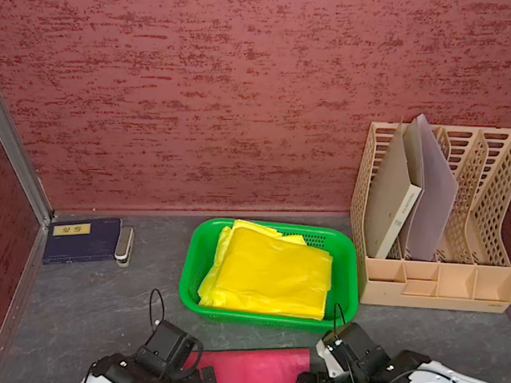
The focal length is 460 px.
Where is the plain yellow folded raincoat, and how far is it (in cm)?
(257, 268), 102.0 cm
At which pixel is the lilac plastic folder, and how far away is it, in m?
(438, 192), 0.950 m
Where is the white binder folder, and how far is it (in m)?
(387, 216), 0.967 m
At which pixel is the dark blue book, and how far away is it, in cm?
(83, 240), 116.9 cm
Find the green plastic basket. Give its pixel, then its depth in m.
(330, 236), 1.065 m
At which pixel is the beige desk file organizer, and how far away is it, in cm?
(474, 271), 101.0 cm
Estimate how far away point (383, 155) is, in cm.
108.4
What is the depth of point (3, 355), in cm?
101.1
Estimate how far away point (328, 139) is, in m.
1.082
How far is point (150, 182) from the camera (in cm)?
118.3
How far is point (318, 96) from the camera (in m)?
0.993
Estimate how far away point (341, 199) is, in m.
1.228
